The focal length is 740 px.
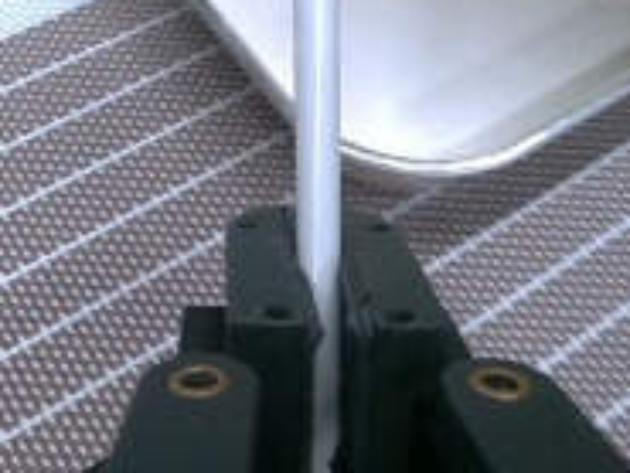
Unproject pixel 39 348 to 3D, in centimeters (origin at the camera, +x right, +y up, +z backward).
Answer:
(-4.7, -1.9, -12.2)

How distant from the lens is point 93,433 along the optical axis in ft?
0.384

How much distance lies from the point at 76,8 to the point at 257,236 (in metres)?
0.084

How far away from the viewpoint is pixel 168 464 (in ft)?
0.203

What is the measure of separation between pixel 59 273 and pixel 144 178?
0.024m

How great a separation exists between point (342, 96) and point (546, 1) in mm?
52

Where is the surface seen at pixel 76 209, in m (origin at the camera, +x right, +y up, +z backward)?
(-0.044, 0.005, -0.135)

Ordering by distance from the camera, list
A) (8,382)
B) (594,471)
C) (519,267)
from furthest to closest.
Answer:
(519,267) → (8,382) → (594,471)

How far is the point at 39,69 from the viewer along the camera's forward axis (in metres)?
0.148

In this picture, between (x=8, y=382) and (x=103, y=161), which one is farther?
(x=103, y=161)

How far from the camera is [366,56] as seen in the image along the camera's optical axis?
0.155 m

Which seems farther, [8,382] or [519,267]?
[519,267]

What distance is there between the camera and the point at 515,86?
15.4 cm

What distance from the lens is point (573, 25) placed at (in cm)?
16.3

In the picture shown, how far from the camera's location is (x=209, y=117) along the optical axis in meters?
0.147

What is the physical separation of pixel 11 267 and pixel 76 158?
0.025 meters

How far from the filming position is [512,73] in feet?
0.512

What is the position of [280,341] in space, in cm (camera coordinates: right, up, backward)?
(-0.4, -1.2, -8.1)

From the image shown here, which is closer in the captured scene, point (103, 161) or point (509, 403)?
point (509, 403)

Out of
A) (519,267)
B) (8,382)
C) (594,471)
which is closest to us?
(594,471)

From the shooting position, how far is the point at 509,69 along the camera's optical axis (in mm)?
156

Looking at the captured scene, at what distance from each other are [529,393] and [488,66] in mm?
96
